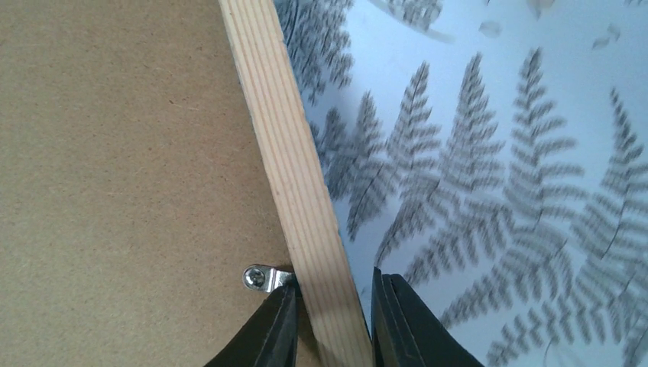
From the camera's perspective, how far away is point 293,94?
90mm

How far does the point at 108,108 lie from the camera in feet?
0.345

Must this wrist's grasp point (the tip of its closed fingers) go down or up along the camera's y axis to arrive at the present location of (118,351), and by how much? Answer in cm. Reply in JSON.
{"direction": "down", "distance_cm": 2.0}

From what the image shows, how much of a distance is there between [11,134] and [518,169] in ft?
0.543

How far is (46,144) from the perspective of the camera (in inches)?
4.13

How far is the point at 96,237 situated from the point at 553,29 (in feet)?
0.540

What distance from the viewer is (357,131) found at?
0.107 meters

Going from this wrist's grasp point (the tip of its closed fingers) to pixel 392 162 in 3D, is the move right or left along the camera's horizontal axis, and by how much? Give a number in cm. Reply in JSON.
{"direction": "right", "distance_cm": 2.0}

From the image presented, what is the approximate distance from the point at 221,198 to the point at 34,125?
65 millimetres

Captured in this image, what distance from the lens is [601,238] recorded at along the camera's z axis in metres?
0.108

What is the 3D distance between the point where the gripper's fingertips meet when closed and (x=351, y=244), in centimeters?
2.1

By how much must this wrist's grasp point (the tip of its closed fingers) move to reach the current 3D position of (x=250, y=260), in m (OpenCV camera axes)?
(-0.026, -0.010, 0.011)

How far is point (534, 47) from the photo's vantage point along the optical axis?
0.351 feet

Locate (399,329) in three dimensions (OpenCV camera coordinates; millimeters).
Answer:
(14, 27, 63)

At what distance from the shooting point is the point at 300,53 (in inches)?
4.21

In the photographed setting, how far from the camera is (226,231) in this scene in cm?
10.6

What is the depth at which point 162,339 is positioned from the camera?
107 mm

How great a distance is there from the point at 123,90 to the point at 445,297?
0.125m

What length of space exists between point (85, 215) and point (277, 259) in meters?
0.064

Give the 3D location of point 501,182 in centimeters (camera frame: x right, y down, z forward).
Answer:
(5.8, -0.1, 10.8)

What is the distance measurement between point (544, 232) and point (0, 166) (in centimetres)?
17.9

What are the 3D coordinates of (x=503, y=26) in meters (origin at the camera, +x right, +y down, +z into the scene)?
(0.058, -0.053, 0.107)
